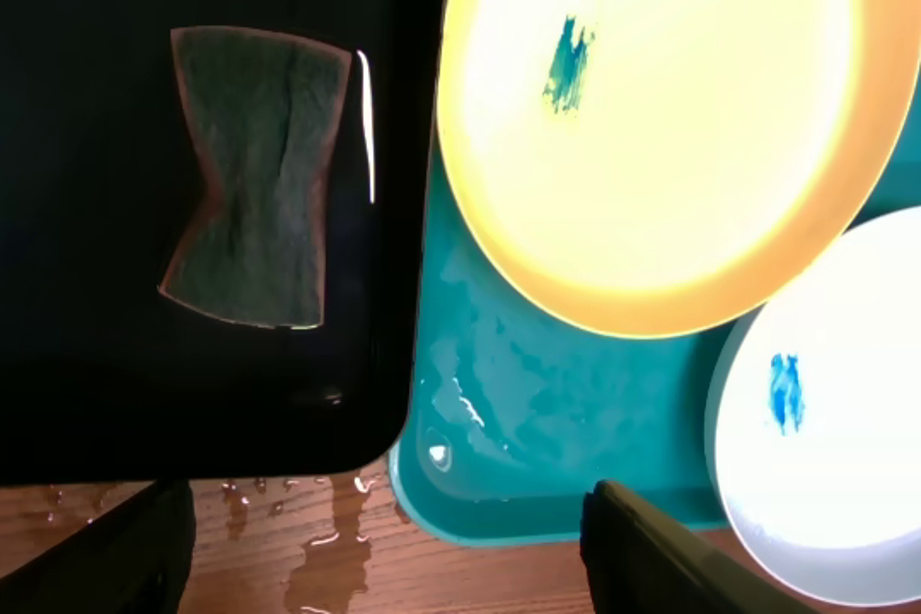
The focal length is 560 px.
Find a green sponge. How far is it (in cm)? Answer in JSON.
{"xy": [261, 79], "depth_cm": 16.1}
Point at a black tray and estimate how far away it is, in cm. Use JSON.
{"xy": [38, 376], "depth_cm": 19.9}
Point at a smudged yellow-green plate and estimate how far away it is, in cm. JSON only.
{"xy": [667, 130], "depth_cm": 21.4}
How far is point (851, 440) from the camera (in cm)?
26.9
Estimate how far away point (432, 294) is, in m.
0.219
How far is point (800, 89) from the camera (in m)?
0.217
